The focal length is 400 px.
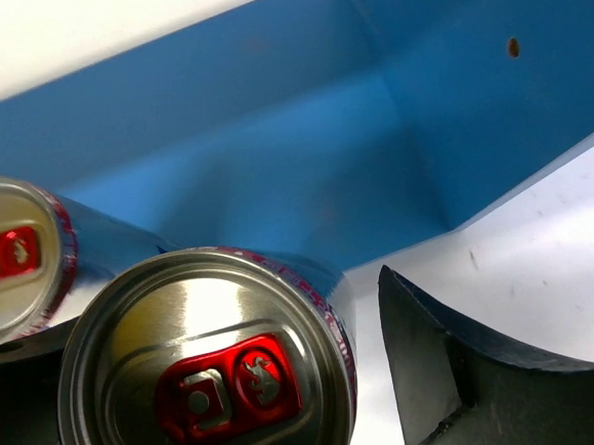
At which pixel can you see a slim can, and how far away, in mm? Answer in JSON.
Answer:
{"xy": [210, 363], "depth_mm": 70}

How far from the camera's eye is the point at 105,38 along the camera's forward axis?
293 mm

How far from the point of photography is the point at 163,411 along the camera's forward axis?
6.8 centimetres

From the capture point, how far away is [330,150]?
0.253 meters

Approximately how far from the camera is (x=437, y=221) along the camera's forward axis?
239mm

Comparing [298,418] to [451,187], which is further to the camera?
[451,187]

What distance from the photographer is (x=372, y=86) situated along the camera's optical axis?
25.9cm

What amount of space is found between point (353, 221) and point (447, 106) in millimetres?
83

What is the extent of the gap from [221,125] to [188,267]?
20.4 cm

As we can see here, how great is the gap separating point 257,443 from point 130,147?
0.242 meters

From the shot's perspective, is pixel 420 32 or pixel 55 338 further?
pixel 420 32

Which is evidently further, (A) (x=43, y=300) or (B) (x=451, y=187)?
(B) (x=451, y=187)

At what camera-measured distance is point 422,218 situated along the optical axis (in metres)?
0.239

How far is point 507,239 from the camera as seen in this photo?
241mm

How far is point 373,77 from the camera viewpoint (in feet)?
0.855

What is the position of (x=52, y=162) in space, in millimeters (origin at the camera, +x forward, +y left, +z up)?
(272, 165, 41)

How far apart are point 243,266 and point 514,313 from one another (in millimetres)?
213

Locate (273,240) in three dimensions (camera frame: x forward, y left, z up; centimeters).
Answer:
(24.5, 1.4, -1.1)
